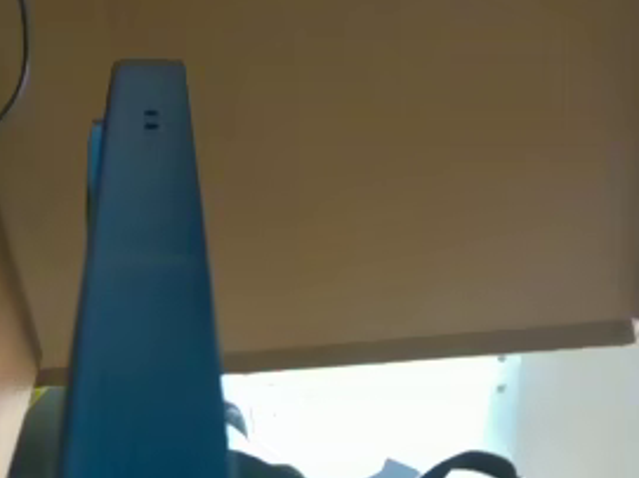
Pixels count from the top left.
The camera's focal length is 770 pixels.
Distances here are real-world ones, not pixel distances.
Straight-line distance, pixel (53, 293) to pixel (564, 392): 2.647m.
The distance from the camera to pixel (437, 295) comes out to 1.019m.
The distance from the camera to pixel (373, 144) comes out to 0.920m.
Looking through the camera, pixel (251, 17) is about 0.847m away.
Pixel (437, 29) lies at roughly 0.873m from the camera.
